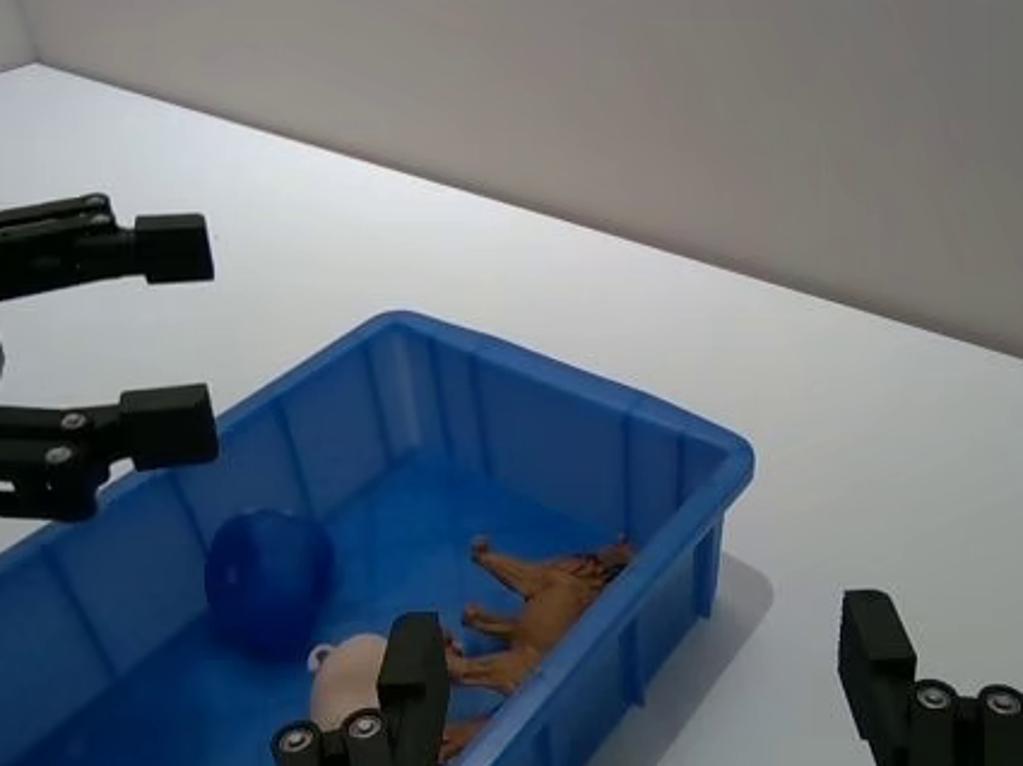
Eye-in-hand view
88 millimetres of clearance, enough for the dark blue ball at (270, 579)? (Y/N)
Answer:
Y.
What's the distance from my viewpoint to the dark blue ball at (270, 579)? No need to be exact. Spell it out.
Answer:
Three hundred thirty-three millimetres.
